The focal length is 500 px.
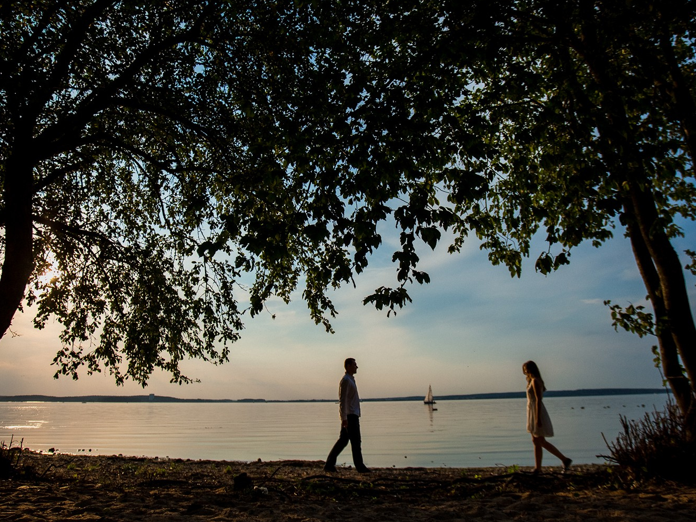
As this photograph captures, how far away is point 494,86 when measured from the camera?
20.8ft

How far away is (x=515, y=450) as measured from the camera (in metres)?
17.7

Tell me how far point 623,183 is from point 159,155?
954 cm

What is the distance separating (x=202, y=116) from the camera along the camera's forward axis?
33.3 feet

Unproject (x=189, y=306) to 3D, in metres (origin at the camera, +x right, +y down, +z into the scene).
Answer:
(-3.47, 0.99, 11.22)

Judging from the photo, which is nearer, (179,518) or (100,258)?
(179,518)

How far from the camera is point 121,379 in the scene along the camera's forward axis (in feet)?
38.2

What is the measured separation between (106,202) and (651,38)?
1193 cm

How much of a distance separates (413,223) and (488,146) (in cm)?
293

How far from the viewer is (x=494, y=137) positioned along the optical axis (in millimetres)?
8457

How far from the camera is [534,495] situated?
21.7 ft

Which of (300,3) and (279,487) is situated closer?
(300,3)

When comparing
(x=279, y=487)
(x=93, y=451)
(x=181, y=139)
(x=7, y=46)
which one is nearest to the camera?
(x=279, y=487)

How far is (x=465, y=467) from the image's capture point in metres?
12.5

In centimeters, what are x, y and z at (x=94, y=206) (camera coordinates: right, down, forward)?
(-616, -135, 1253)

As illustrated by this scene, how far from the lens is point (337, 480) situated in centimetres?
898

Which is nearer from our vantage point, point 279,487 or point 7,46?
point 279,487

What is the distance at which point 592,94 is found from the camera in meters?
5.78

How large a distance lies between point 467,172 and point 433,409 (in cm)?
7232

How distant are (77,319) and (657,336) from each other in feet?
38.5

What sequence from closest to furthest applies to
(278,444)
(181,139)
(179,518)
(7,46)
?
(179,518) → (7,46) → (181,139) → (278,444)

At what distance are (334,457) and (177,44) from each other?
8964mm

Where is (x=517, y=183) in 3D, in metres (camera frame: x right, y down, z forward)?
(2.75, -1.25, 7.98)
